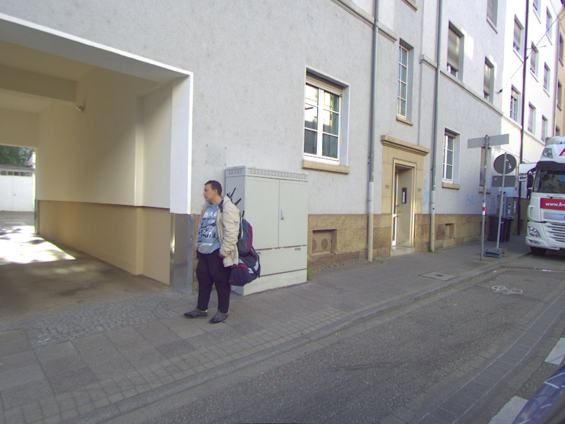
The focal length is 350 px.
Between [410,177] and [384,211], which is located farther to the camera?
[410,177]

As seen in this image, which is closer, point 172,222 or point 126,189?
point 172,222

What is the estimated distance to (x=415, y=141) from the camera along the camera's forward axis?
33.2ft

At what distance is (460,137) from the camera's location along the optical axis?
1250cm

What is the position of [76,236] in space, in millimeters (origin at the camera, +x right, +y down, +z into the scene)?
(-5380, 621, 9046)

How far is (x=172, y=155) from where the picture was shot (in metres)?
5.25

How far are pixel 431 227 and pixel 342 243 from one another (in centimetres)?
462

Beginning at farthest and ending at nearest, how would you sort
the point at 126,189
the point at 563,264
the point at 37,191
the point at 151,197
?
the point at 37,191 → the point at 563,264 → the point at 126,189 → the point at 151,197

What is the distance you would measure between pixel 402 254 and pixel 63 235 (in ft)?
31.4

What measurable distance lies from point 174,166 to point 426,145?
25.3 ft

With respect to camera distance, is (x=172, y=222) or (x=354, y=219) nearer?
(x=172, y=222)

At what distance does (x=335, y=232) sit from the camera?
7620mm

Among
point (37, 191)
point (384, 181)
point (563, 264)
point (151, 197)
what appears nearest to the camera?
point (151, 197)

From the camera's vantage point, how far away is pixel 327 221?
286 inches

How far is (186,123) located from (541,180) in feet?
40.2

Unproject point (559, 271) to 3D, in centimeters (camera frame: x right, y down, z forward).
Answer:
(651, 134, 840)

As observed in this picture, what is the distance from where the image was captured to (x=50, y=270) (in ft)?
20.4

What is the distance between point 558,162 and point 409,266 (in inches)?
267

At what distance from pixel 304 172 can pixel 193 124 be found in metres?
2.01

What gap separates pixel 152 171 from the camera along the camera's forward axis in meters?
5.93

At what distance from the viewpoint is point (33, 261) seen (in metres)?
6.97

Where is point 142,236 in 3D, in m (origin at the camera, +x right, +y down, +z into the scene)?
(-2.54, 0.43, 6.33)

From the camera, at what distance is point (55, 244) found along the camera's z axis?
9444mm
